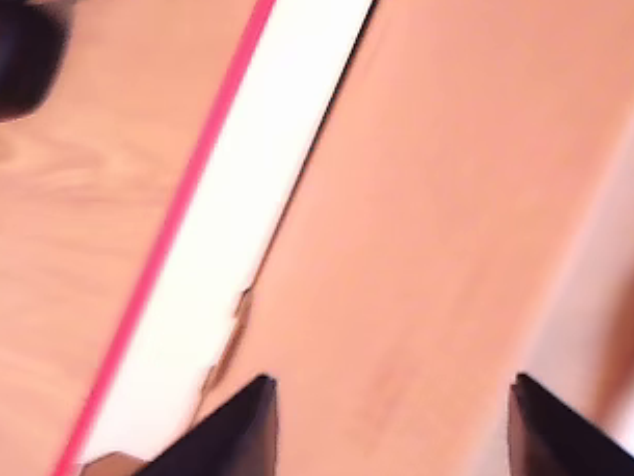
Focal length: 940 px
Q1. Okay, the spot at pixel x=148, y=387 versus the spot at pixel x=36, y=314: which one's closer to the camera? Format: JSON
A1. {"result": "spot at pixel x=148, y=387"}

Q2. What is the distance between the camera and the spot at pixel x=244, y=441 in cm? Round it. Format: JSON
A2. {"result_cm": 11}

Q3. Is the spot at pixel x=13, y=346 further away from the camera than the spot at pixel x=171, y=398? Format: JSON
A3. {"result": true}

